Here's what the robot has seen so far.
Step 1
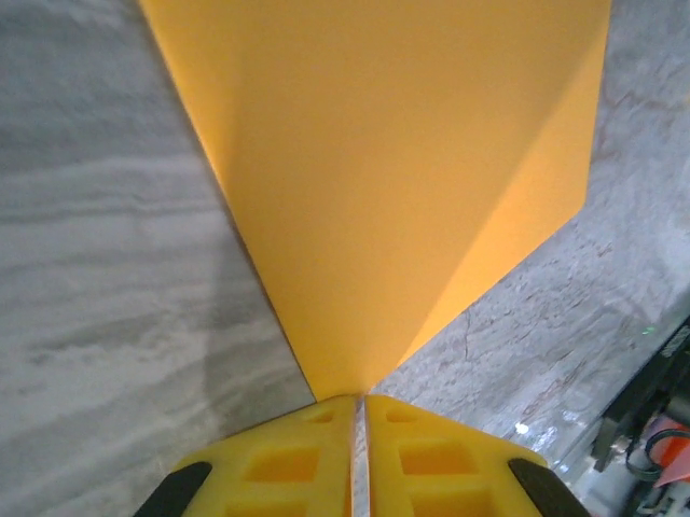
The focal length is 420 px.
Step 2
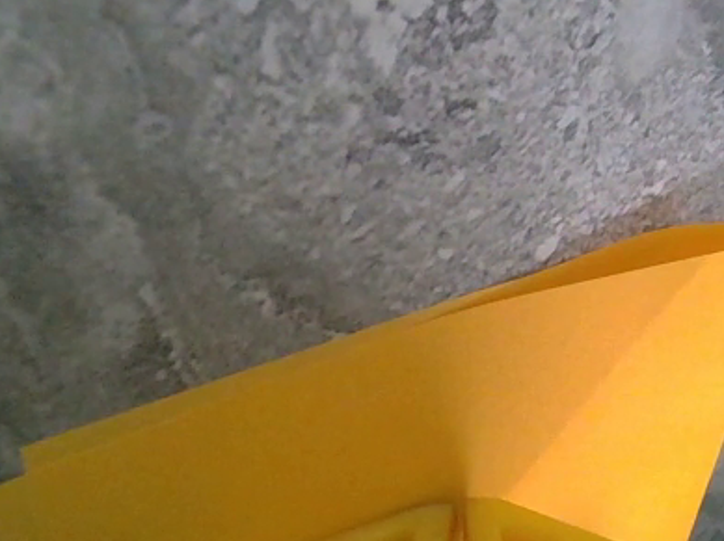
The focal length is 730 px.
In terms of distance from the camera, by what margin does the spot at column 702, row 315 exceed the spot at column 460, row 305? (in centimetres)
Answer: ~2.5 centimeters
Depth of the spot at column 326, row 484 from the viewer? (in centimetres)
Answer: ~7.4 centimeters
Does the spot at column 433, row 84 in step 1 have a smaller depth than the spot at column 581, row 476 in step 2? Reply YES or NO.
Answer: YES
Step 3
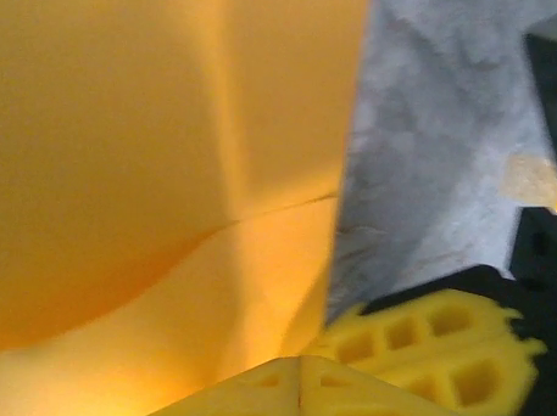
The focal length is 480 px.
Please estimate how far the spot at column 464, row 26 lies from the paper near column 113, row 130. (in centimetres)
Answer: ~12.1 centimeters
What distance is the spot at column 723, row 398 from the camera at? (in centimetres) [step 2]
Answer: ~11.7 centimeters
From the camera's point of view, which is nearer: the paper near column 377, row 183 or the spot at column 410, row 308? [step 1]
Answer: The paper near column 377, row 183
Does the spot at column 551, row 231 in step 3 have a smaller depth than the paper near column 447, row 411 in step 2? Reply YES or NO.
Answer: NO
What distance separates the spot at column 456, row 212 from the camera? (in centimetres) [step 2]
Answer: ~7.2 centimeters
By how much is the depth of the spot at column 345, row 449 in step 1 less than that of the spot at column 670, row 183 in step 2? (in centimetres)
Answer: 2.4 centimeters
